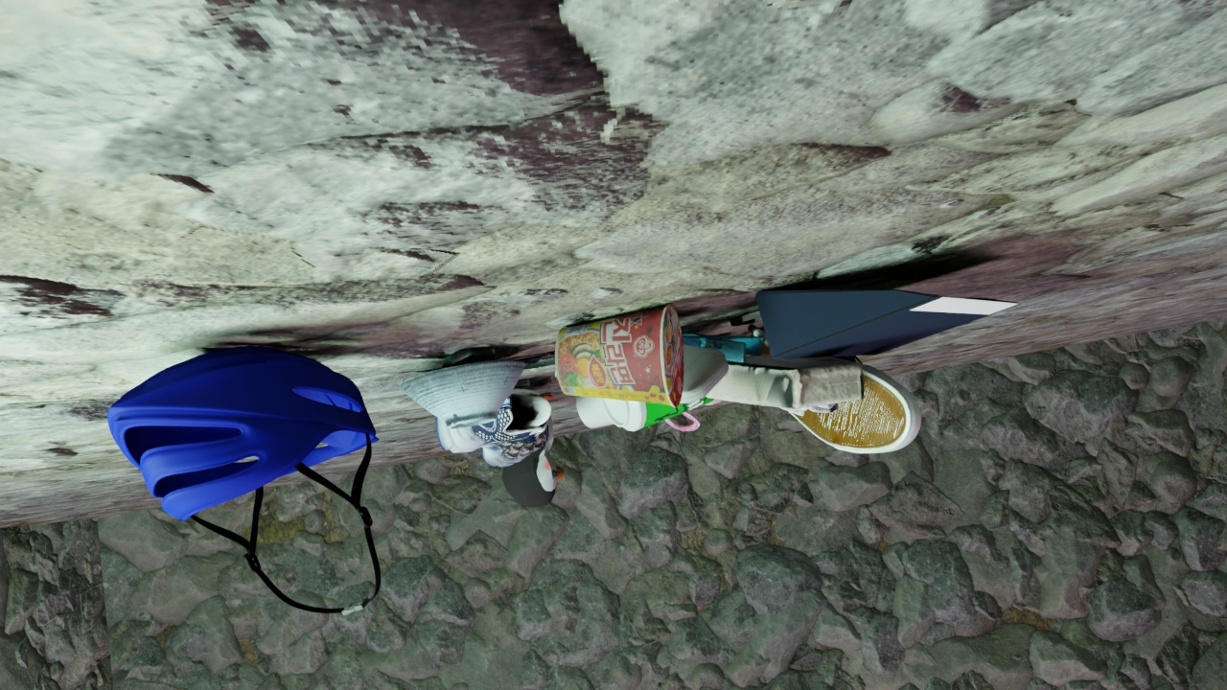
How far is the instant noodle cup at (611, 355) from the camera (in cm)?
85.6
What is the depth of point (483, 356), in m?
0.974
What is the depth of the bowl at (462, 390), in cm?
95.6
